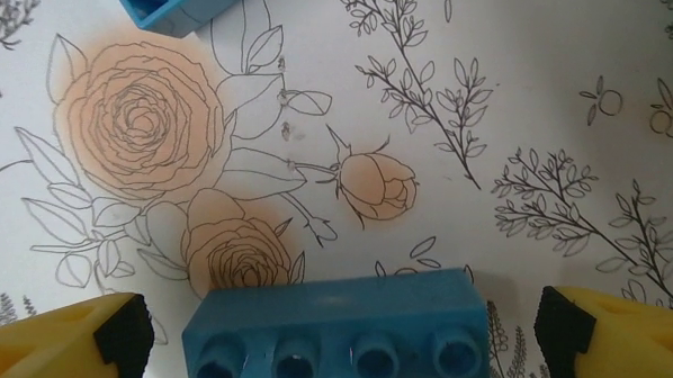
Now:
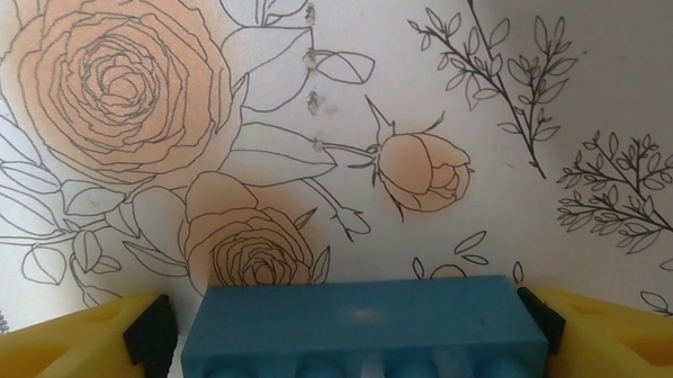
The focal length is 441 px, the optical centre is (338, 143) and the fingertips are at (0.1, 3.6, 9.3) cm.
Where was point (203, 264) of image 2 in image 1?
[200, 269]
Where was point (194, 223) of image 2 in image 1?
[193, 232]
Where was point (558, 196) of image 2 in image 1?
[494, 204]
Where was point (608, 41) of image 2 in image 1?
[515, 75]
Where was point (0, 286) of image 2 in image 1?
[39, 289]
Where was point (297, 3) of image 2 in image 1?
[271, 56]
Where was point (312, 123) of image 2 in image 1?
[285, 147]
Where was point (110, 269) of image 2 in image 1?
[126, 273]
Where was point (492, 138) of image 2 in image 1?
[431, 156]
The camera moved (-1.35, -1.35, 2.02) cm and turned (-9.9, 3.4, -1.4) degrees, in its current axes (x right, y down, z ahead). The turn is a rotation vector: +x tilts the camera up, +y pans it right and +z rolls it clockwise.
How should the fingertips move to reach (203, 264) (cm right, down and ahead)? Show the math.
In image 1: (200, 269)
Lens distortion: small
Without the rotation = (200, 269) rotated by (9.9, -3.4, 1.4) degrees = (174, 188)
Shift in y = 188 - 264 = -76 px
Pixels from centre = 188 - 143 = 45 px
Depth = (focal length * move down - pixels from centre * move ahead) / shift = (441 * (-1.35) - 45 * 2.02) / (-76) = (-595.35 - 90.9) / (-76) = -686.25 / (-76) = 9.0 cm
Right of the camera = (x - centre x) * depth / focal length = (203 - 338) * 9.0 / 441 = -2.8 cm
Down from the camera = (y - centre y) * depth / focal length = (264 - 143) * 9.0 / 441 = 2.5 cm
From the fingertips = (right, down, depth) - fingertips = (-2.8, 2.5, 9.0) - (0.1, 3.6, 9.3) = (-2.9, -1.1, -0.3) cm
Between the fingers? maybe
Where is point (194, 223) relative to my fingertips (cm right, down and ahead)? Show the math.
In image 1: (193, 232)
Lens distortion: small
Without the rotation = (193, 232) rotated by (9.9, -3.4, 1.4) degrees = (165, 152)
Shift in y = 152 - 223 = -71 px
Pixels from centre = 152 - 143 = 9 px
Depth = (focal length * move down - pixels from centre * move ahead) / shift = (441 * (-1.35) - 9 * 2.02) / (-71) = (-595.35 - 18.18) / (-71) = -613.53 / (-71) = 8.6 cm
Right of the camera = (x - centre x) * depth / focal length = (194 - 338) * 8.6 / 441 = -2.8 cm
Down from the camera = (y - centre y) * depth / focal length = (223 - 143) * 8.6 / 441 = 1.6 cm
From the fingertips = (right, down, depth) - fingertips = (-2.8, 1.6, 8.6) - (0.1, 3.6, 9.3) = (-2.9, -2.0, -0.7) cm
Between the fingers? no
